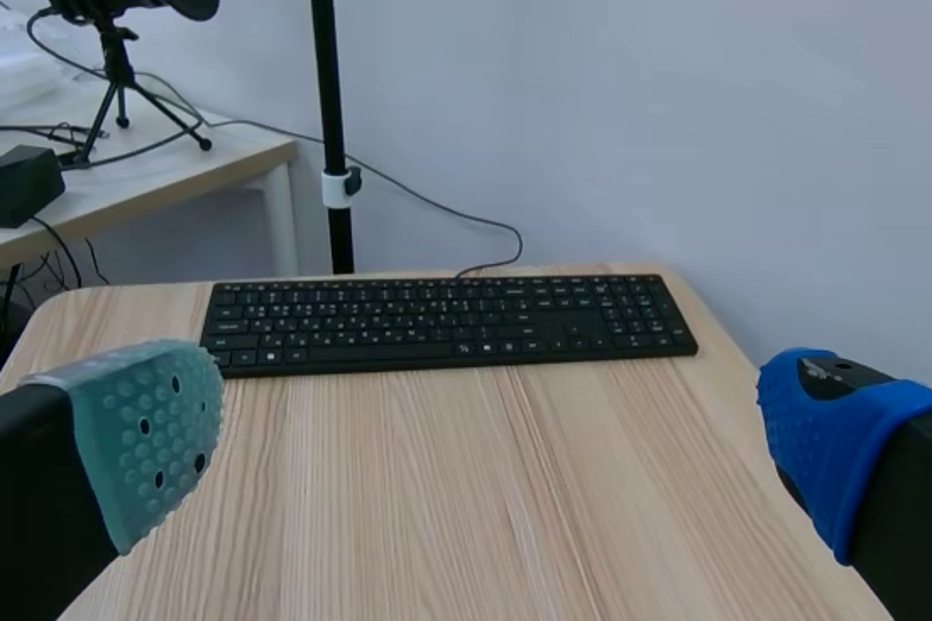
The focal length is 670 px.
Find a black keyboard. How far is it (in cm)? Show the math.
Pixel: (325, 325)
Endpoints: (203, 331), (679, 311)
Apparent span = √((679 − 203)² + (331 − 311)²) = 476 px
Physical span ≈ 40.7 cm
Depth = focal length × physical span / apparent span = 670 × 40.7 / 476 = 57.3 cm
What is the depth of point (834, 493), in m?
0.096
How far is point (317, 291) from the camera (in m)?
0.574
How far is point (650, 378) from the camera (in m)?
0.560
